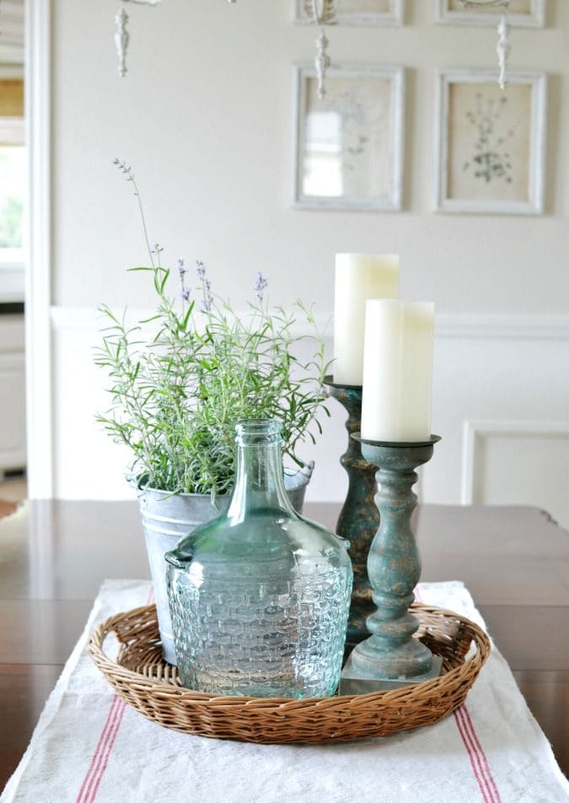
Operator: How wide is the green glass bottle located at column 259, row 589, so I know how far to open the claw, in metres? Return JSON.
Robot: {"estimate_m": 0.19}
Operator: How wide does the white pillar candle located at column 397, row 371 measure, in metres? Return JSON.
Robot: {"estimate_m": 0.07}
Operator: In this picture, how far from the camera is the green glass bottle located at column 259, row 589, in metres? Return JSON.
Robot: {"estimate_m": 1.61}
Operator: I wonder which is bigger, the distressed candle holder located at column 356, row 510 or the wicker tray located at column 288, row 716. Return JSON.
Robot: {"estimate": "wicker tray"}
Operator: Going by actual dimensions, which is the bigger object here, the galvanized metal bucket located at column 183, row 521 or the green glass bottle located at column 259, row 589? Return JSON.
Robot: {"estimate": "green glass bottle"}
